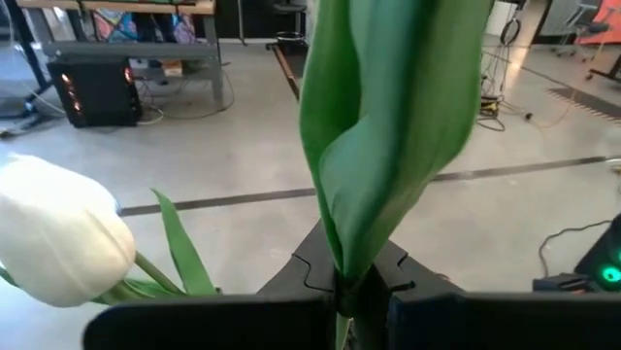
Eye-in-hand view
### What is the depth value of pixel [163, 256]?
1.513 m

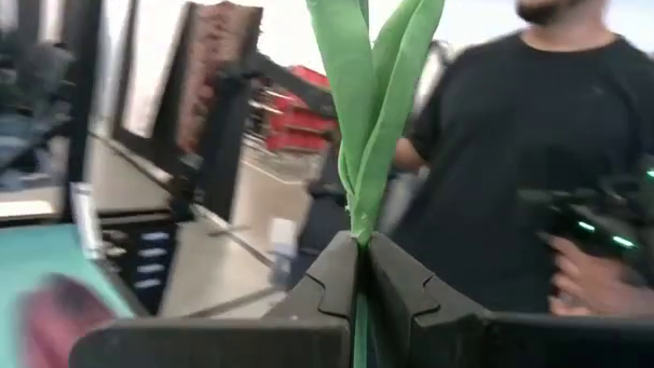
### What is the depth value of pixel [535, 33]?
0.591 m

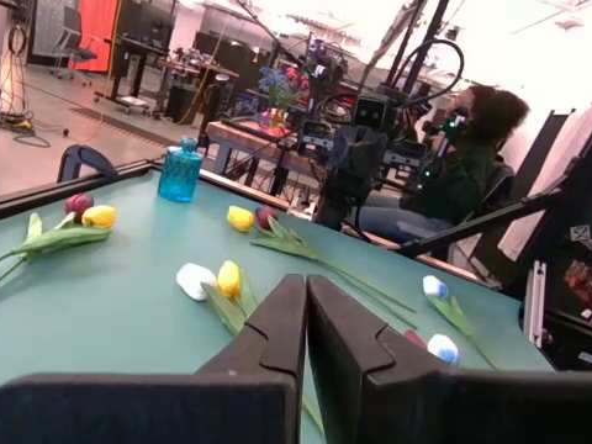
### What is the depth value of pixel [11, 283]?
0.343 m

